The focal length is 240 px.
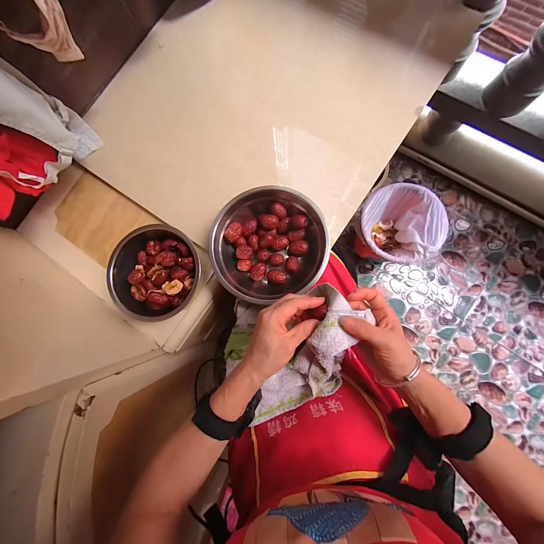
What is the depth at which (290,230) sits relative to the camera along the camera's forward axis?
424 millimetres

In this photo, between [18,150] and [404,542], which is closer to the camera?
[404,542]

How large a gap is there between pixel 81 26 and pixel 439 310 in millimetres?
1126

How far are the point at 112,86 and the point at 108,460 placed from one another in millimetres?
715

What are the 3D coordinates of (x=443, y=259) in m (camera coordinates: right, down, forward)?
(0.576, -0.042, 0.811)

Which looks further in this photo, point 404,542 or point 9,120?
point 9,120

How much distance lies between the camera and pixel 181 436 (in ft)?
0.931

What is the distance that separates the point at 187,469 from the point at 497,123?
1000 millimetres

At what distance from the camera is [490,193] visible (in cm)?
78.4

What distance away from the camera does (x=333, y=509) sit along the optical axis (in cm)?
22.3

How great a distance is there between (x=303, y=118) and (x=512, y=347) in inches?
36.30

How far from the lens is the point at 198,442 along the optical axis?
0.287 meters

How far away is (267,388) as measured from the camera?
1.214 ft

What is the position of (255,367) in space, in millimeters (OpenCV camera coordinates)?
(-19, 113, 286)

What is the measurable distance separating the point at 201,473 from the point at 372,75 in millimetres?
775

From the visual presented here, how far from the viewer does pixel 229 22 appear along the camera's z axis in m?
0.556

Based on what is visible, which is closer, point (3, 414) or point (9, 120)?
point (3, 414)

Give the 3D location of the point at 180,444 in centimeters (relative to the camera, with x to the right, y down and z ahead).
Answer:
(-10.7, 20.1, 28.1)

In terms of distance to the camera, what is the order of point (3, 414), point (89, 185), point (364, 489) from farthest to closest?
point (89, 185) → point (364, 489) → point (3, 414)

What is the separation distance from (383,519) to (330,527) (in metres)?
0.045

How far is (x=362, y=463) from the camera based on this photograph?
30.3cm

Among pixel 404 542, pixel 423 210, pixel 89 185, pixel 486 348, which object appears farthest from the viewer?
pixel 486 348

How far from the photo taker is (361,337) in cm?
27.4
